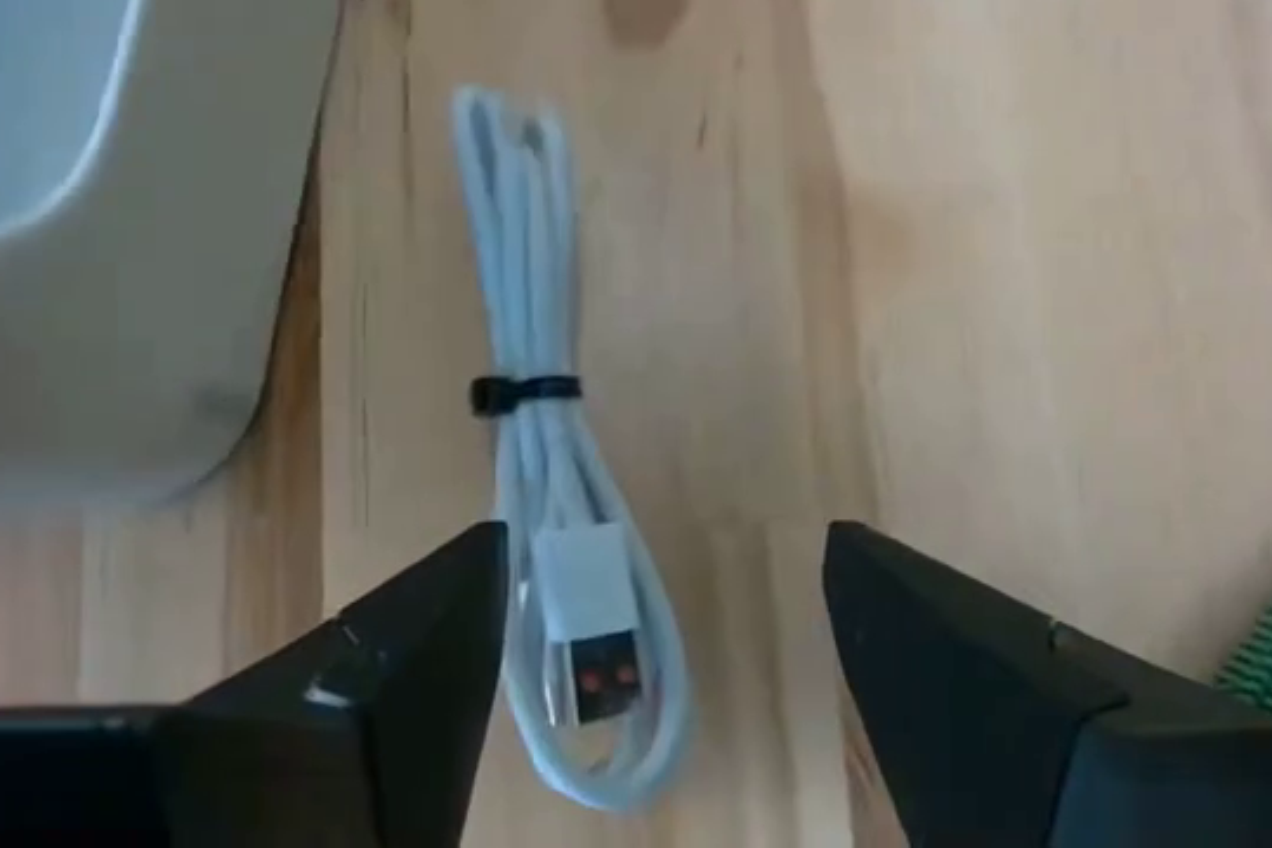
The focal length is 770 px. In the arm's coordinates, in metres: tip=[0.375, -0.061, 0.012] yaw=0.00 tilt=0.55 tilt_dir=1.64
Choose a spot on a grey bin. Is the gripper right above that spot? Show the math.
Grey bin: pixel (20, 235)
Spot straight below the gripper: (679, 566)
Gap right in the picture ≈ -0.066 m
Gap up in the picture ≈ 0.031 m
Picture right, in the arm's axes = (cos(yaw), sin(yaw)) = (cos(0.00), sin(0.00)) = (1.000, 0.000)
Picture up, in the arm's axes = (-sin(yaw), cos(yaw)) = (0.000, 1.000)
Move = gap right · picture right + gap up · picture up = -0.066 · (1.000, 0.000) + 0.031 · (0.000, 1.000) = (-0.066, 0.031) m
Target = tip + move = (0.375, -0.061) + (-0.066, 0.031) = (0.309, -0.030) m
Length of the move = √((-0.066)² + 0.031²) = 0.073 m
Lined up (within 0.02 m)? 0.073 ≥ 0.02, so no
